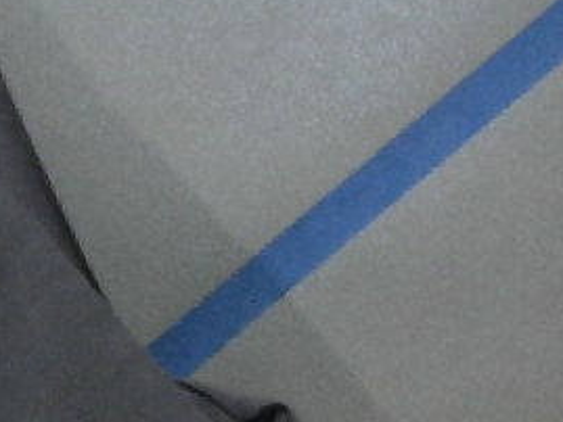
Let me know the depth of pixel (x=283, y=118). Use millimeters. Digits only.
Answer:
197
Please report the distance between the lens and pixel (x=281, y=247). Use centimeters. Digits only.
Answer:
18.9
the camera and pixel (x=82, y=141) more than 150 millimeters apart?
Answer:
yes
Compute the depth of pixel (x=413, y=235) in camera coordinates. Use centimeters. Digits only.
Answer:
18.2
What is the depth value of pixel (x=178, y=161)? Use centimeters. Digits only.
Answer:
20.0
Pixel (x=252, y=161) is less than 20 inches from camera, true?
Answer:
yes
